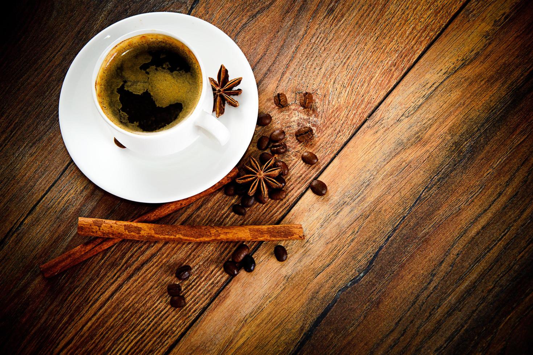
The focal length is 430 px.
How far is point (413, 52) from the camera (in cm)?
35.7
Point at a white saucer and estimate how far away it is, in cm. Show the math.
Position in the image: (164, 168)
Edge pixels: (73, 159), (251, 71)
Span in the image = √((251 - 73)² + (159 - 71)²) = 199 px
True span ≈ 14.1 cm
Depth = focal length · true span / span in the image = 430 · 14.1 / 199 = 30.5 cm
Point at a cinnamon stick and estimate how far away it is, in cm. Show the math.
Position in the image: (185, 231)
Edge pixels: (78, 228), (303, 236)
Span in the image = √((303 - 78)² + (236 - 228)²) = 225 px
True span ≈ 17.6 cm
Depth = focal length · true span / span in the image = 430 · 17.6 / 225 = 33.6 cm
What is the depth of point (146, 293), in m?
0.351
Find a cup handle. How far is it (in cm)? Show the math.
Position in the image: (213, 127)
Edge pixels: (199, 115), (228, 140)
Span in the image = √((228 - 199)² + (140 - 115)²) = 38 px
True span ≈ 2.5 cm
Depth = focal length · true span / span in the image = 430 · 2.5 / 38 = 28.3 cm
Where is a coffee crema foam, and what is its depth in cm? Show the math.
Position in the image: (148, 83)
Edge pixels: (98, 101), (199, 65)
Span in the image = √((199 - 98)² + (101 - 65)²) = 107 px
True span ≈ 7.3 cm
Depth = focal length · true span / span in the image = 430 · 7.3 / 107 = 29.3 cm
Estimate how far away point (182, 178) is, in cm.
30.2
